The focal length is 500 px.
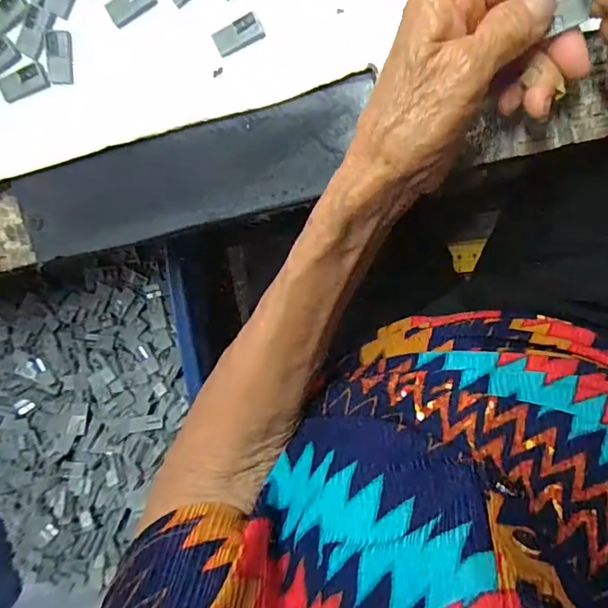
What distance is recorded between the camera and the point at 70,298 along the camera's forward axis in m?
0.538

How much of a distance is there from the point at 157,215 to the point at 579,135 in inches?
9.41

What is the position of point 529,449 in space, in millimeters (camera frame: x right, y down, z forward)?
(112, 71, 233)

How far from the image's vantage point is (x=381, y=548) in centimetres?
21.0

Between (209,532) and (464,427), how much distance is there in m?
0.129

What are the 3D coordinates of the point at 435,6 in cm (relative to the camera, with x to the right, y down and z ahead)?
(5.1, -11.4, 17.9)

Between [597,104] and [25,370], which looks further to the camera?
[25,370]

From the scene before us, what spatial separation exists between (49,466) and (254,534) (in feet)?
1.308

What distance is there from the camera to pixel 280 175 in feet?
0.909

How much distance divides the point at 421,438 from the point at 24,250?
0.860 feet

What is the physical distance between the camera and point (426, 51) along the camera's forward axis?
7.05 inches

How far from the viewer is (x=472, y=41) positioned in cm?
17.4

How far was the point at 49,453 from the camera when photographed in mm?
567

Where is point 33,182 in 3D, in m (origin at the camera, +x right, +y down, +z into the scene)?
(-0.146, -0.070, 0.319)

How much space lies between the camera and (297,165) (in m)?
0.274

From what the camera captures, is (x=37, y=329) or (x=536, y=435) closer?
(x=536, y=435)

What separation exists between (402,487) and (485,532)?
0.049 meters

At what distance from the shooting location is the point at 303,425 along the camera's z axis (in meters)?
0.289

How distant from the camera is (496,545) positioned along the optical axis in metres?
0.182

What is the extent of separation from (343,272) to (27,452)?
1.524ft
